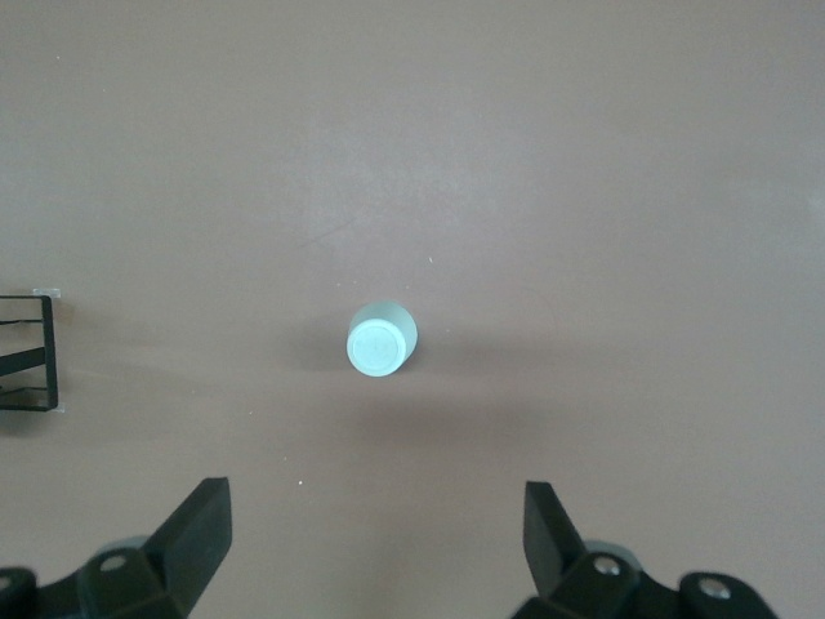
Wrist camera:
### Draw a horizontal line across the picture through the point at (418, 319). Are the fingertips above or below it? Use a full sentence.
In the picture, the fingertips are below the point at (418, 319).

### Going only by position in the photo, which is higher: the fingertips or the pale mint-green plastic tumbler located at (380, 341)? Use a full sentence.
In the photo, the pale mint-green plastic tumbler located at (380, 341) appears higher than the fingertips.

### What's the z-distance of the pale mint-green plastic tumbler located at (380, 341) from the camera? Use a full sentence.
Judging by eye, the pale mint-green plastic tumbler located at (380, 341) is 0.478 metres from the camera.

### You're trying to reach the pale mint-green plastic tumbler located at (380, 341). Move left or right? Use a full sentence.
To bring the tool in line with the pale mint-green plastic tumbler located at (380, 341), nudge it left.

